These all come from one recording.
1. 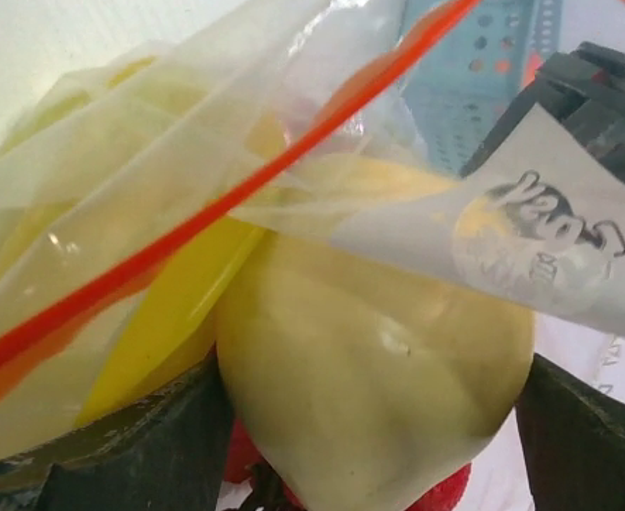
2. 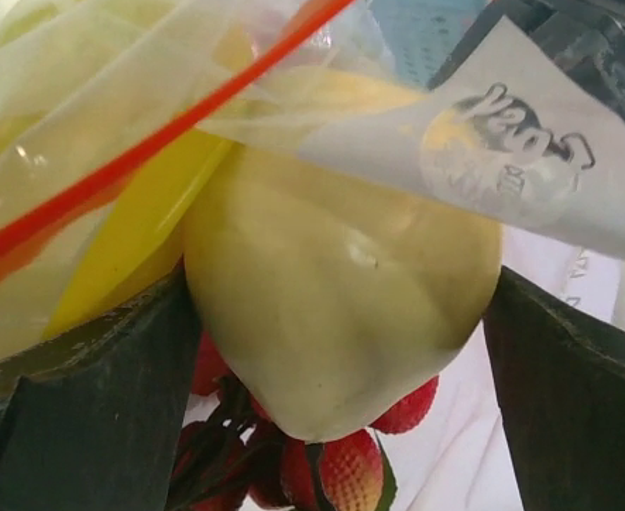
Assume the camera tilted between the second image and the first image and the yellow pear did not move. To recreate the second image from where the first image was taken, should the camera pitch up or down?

down

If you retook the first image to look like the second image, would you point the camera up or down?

down

